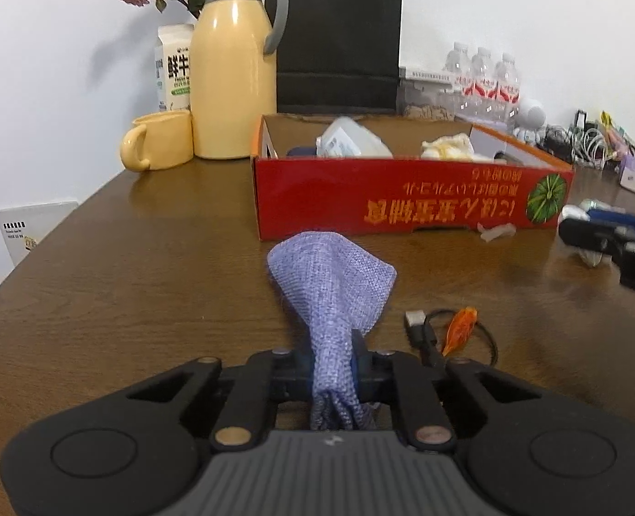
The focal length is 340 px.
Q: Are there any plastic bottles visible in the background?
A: Yes, there are.
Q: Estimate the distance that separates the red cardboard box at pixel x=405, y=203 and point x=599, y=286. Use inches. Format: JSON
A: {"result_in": 7.7}
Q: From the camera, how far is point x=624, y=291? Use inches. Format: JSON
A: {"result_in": 8.5}
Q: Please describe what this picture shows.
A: The picture shows a black gripper holding a bluish-purple cloth over a brown wooden table, on which there are a red cardboard box, a yellow mug, a yellow pitcher, a coiled cable and various other items.
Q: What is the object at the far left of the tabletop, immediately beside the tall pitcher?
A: It is a yellow mug.
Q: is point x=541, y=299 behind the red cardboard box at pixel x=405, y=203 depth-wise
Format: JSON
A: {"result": false}
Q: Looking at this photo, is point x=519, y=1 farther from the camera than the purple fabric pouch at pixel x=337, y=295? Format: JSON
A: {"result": true}
